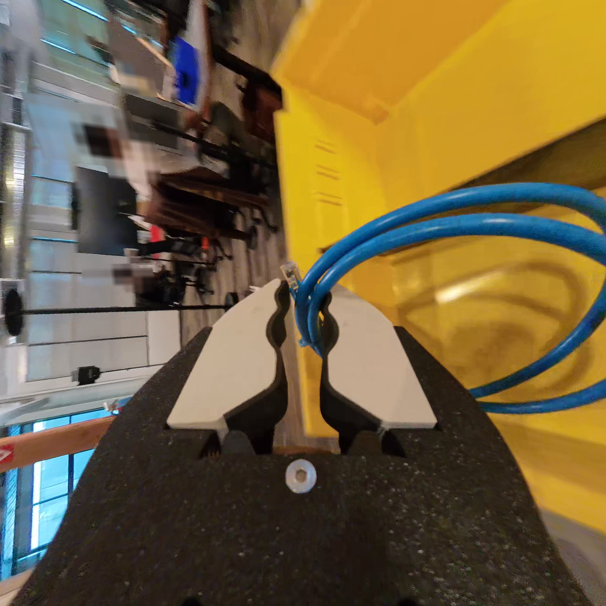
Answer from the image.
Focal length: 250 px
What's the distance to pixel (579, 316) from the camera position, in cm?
Somewhere near 13.9 centimeters.

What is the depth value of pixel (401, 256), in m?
Close to 0.228 meters.

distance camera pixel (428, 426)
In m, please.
It's about 0.062 meters away.

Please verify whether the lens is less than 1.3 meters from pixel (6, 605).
No.

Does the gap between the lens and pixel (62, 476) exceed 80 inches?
Yes.

